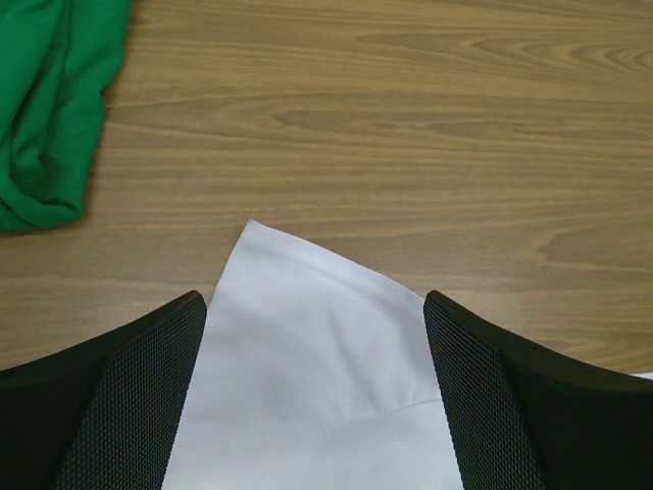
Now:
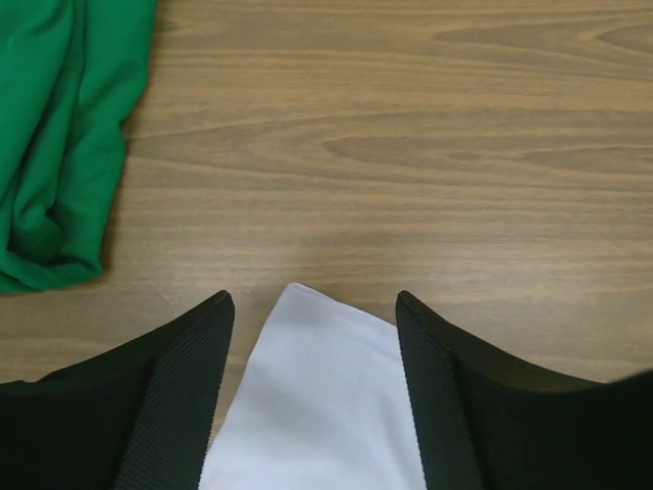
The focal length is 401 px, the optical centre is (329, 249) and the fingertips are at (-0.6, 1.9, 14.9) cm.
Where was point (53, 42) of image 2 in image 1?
[46, 20]
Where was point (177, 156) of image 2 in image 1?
[150, 122]
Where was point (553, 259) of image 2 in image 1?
[455, 202]
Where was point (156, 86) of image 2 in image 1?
[131, 66]
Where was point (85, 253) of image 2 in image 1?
[69, 197]
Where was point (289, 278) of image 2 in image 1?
[249, 219]
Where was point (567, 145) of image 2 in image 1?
[459, 119]
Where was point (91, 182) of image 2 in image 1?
[75, 138]
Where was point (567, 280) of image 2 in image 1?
[466, 217]
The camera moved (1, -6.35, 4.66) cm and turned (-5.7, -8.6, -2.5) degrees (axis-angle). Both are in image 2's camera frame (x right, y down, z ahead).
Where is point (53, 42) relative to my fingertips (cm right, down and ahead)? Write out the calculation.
Same point in image 1: (46, 20)
Lens distortion: small
Corrected for the turn = (46, 20) rotated by (5.7, 8.6, 2.5) degrees = (124, -23)
Parallax in x = 124 - 53 = 71 px
Pixels from centre = 124 - 329 = -205 px
Depth = (focal length * move right - pixels from centre * move ahead) / parallax = (401 * 1 - (-205) * 4.66) / 71 = (401 - (-955.3)) / 71 = 1356.3 / 71 = 19.1 cm
Right of the camera ≈ -13.3 cm
Down from the camera ≈ -10.0 cm
From the fingertips = (right, down, depth) - fingertips = (-13.3, -10.0, 19.1) - (-0.6, 1.9, 14.9) = (-12.7, -11.9, 4.2) cm
Would closing now pinch that exact spot? no
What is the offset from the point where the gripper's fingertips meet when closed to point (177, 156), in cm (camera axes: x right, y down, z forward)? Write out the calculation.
Same point in image 1: (150, 122)
Lens distortion: small
Corrected for the turn = (150, 122) rotated by (5.7, 8.6, 2.5) degrees = (219, 78)
Parallax in y = 78 - 156 = -78 px
Pixels from centre = 78 - 249 = -171 px
Depth = (focal length * move down - pixels from centre * move ahead) / parallax = (401 * (-6.35) - (-171) * 4.66) / (-78) = (-2546.35 - (-796.86)) / (-78) = -1749.49 / (-78) = 22.4 cm
Right of the camera = (x - centre x) * depth / focal length = (177 - 329) * 22.4 / 401 = -8.5 cm
Down from the camera = (y - centre y) * depth / focal length = (156 - 249) * 22.4 / 401 = -5.2 cm
From the fingertips = (right, down, depth) - fingertips = (-8.5, -5.2, 22.4) - (-0.6, 1.9, 14.9) = (-7.9, -7.1, 7.5) cm
Would closing now pinch that exact spot? no
